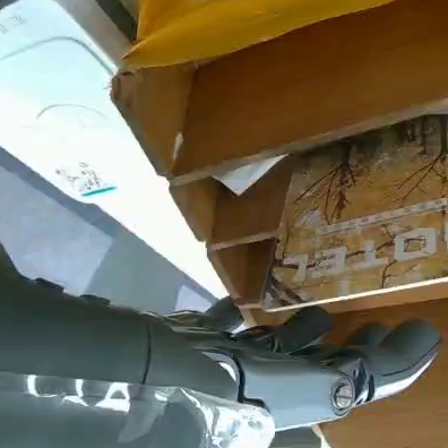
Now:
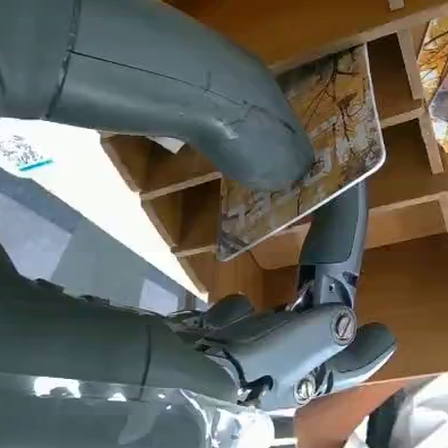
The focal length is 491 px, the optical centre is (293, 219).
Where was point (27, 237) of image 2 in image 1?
[69, 238]
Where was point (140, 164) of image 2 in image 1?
[208, 210]
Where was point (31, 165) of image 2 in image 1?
[94, 191]
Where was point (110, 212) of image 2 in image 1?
[161, 236]
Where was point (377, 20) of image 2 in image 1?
out of view
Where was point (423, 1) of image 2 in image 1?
out of view
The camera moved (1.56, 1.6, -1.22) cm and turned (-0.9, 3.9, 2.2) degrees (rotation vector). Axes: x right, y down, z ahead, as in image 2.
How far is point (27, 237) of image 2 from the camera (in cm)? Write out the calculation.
Same point in image 1: (69, 238)
Lens distortion: small
Corrected for the turn = (69, 238) rotated by (0.9, -3.9, -2.2) degrees = (28, 240)
Parallax in y = 240 - 237 = 3 px, too small to triangulate
Depth ≈ 192.2 cm
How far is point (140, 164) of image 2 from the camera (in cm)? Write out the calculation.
Same point in image 1: (208, 210)
Lens distortion: small
Corrected for the turn = (208, 210) rotated by (0.9, -3.9, -2.2) degrees = (173, 206)
Parallax in y = 206 - 164 = 42 px
Pixels from centre = 206 - 219 = -13 px
Depth = (focal length × move down - pixels from centre × move ahead) / parallax = (491 × 1.6 - (-13) × (-1.22)) / 42 = (785.6 - 15.86) / 42 = 769.74 / 42 = 18.3 cm
